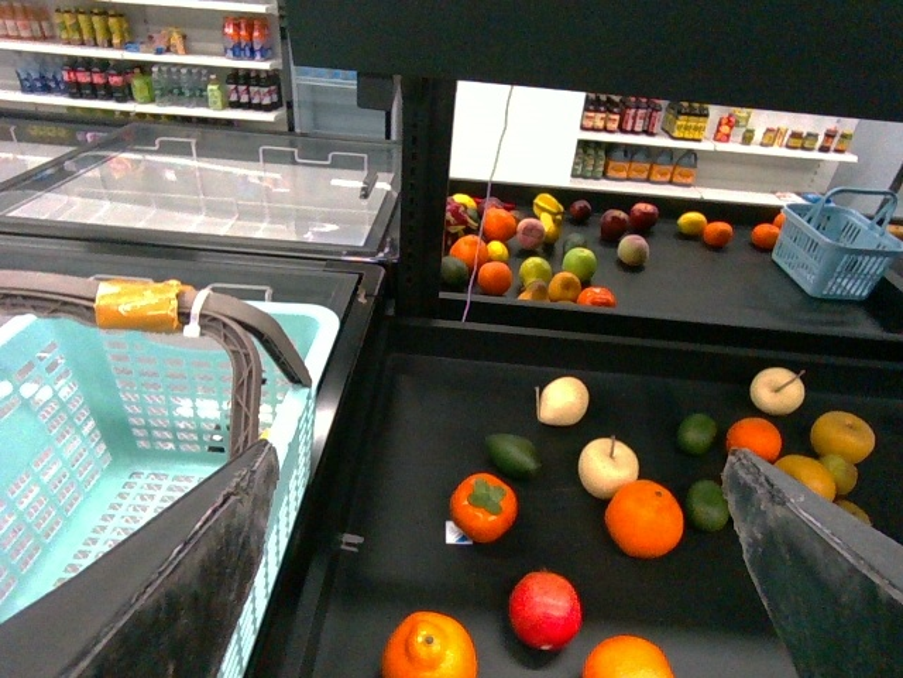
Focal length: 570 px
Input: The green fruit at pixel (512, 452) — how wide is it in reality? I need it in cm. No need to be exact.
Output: 6
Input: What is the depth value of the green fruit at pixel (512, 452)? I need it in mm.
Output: 815
